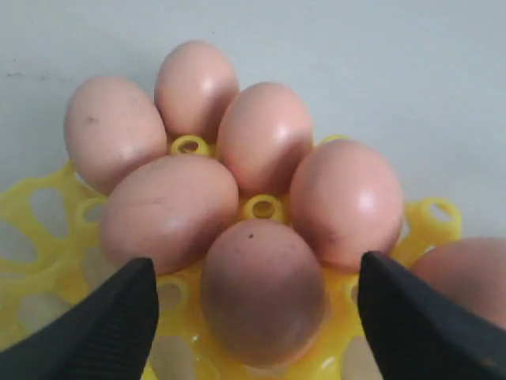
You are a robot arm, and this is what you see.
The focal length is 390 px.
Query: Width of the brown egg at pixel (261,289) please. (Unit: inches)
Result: 1.7
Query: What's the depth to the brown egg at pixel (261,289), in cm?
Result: 11.3
